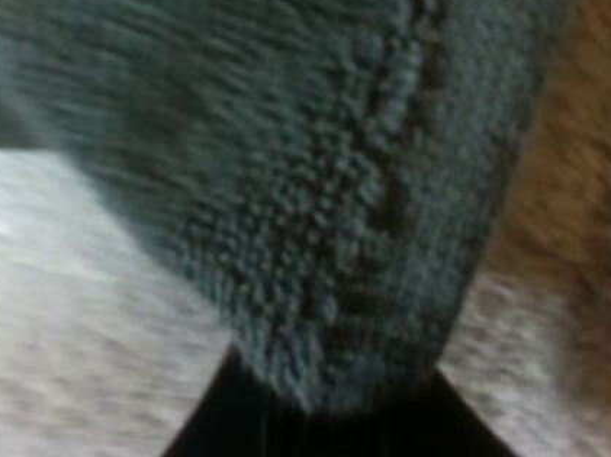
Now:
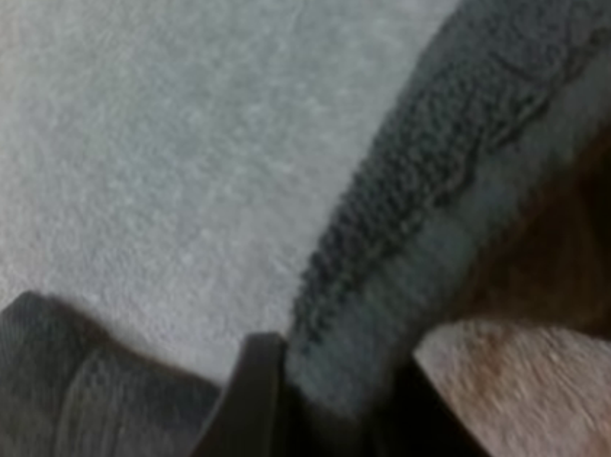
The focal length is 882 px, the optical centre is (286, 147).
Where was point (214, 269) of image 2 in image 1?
out of view
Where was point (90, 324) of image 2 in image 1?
out of view
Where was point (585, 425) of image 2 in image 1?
out of view
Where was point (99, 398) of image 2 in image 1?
out of view
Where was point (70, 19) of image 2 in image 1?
out of view
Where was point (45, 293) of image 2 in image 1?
out of view
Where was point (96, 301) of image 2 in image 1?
out of view
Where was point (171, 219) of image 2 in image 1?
out of view
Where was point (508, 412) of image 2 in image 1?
out of view
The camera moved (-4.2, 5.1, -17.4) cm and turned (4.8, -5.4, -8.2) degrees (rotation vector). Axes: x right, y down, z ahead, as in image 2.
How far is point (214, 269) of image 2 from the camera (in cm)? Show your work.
In image 1: out of view, so can't triangulate
Depth by eye ≈ 35.1 cm
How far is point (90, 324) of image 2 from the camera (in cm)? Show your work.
In image 1: out of view, so can't triangulate
Depth by eye ≈ 37.4 cm
